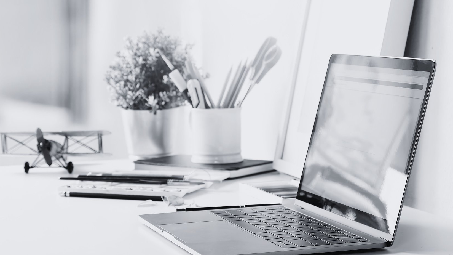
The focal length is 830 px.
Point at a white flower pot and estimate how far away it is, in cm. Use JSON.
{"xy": [153, 132], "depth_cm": 142.5}
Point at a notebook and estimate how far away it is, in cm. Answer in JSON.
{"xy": [215, 168], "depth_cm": 126.1}
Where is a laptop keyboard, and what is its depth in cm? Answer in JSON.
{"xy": [287, 227], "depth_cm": 93.7}
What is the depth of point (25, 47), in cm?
185.7
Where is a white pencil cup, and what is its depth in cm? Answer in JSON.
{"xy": [216, 135], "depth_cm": 129.8}
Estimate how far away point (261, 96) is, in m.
1.43
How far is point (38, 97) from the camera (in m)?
1.87
